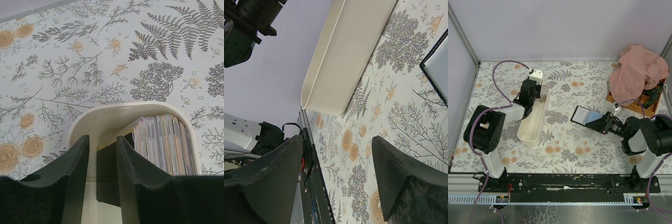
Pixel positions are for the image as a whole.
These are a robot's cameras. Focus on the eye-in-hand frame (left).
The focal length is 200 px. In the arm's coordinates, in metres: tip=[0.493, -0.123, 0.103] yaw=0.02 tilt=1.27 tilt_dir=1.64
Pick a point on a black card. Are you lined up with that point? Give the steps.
Black card: at (107, 173)
Spot straight below the gripper: (111, 152)
Error right in the image: about -0.006 m
Error up in the image: about -0.018 m
Image right, in the arm's axes = (cos(yaw), sin(yaw)) = (cos(0.02), sin(0.02)) = (1.000, 0.020)
Image up, in the arm's axes = (-sin(yaw), cos(yaw)) = (-0.020, 1.000)
Move = error right * image right + error up * image up = -0.006 * (1.000, 0.020) + (-0.018) * (-0.020, 1.000) = (-0.006, -0.018) m
New position = tip + move = (0.493, -0.123) + (-0.006, -0.018) = (0.487, -0.141) m
Length of the move = sqrt((-0.006)^2 + (-0.018)^2) = 0.019 m
Lined up (within 0.02 m)? 0.019 < 0.02, so yes
